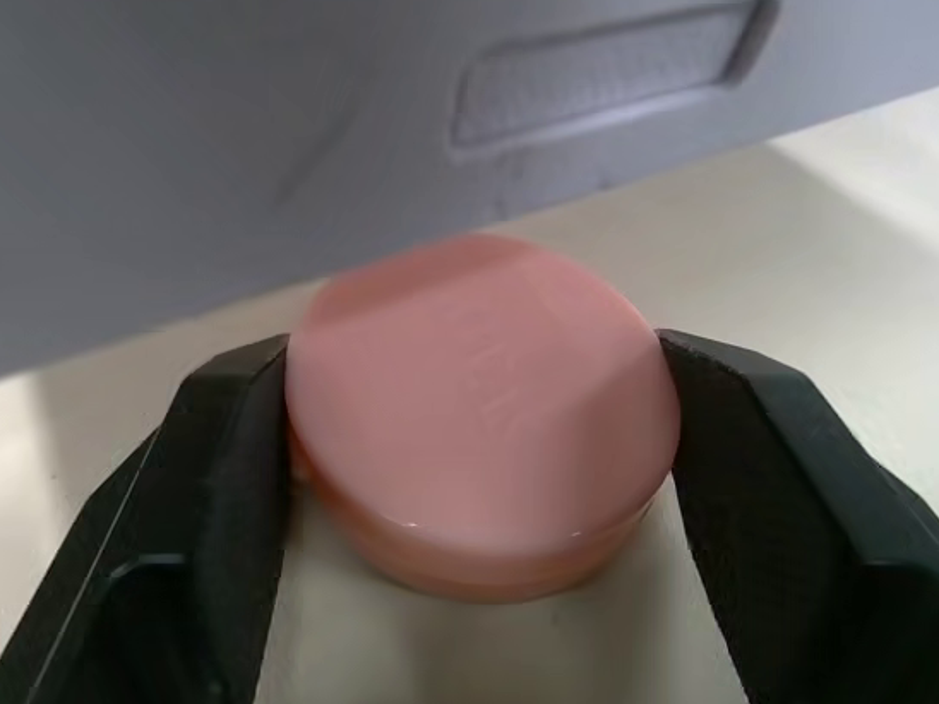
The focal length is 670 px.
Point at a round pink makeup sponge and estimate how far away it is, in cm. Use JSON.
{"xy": [484, 406], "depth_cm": 8.1}
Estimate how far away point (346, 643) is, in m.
0.083
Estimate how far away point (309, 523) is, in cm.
8.6
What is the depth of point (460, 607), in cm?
8.7
